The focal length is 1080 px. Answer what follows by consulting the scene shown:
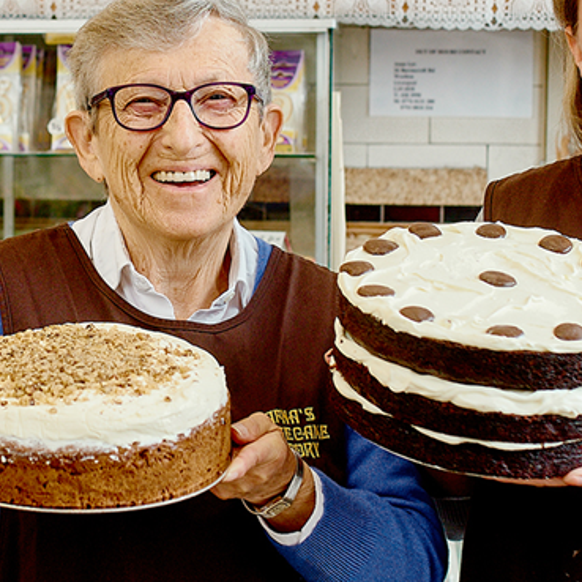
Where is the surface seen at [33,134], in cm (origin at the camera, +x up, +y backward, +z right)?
(44, -310, -73)

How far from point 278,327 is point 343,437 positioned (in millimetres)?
168

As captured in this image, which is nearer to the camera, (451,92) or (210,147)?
(210,147)

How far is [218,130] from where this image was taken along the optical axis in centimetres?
140

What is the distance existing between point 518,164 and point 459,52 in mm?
398

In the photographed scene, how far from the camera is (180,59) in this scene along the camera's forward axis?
4.54 feet

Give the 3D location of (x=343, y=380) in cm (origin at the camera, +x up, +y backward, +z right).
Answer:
(-10, -125, 6)

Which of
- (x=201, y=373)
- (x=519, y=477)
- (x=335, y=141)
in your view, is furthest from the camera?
(x=335, y=141)

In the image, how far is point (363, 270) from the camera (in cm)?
127

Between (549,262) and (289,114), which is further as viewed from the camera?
(289,114)

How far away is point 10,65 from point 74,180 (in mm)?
368

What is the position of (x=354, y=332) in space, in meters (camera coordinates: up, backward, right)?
(-0.04, -1.21, 0.07)

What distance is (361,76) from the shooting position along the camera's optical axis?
3.34 m

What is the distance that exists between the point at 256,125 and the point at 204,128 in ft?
0.30

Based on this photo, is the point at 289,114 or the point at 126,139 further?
the point at 289,114

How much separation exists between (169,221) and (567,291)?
522 millimetres

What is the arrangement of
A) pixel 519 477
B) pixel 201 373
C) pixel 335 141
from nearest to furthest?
pixel 519 477
pixel 201 373
pixel 335 141

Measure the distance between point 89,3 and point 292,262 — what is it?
168cm

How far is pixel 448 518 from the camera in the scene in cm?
151

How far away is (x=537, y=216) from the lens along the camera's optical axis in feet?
4.64

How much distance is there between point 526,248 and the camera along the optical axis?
4.15ft

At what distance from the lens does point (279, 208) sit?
3.04m

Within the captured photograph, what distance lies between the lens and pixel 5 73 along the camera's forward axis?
9.97 ft
